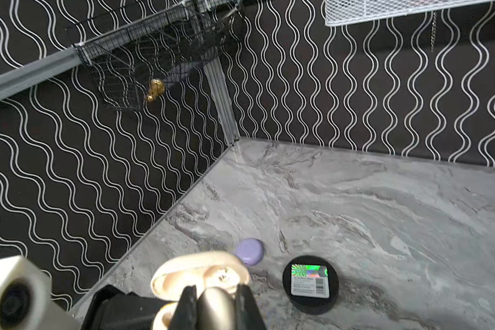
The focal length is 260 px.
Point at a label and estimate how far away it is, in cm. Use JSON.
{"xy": [309, 282], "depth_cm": 40.4}
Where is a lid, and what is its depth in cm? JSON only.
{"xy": [206, 269], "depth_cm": 13.8}
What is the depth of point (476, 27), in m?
0.450
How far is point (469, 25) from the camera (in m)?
0.453
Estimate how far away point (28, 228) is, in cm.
48.8
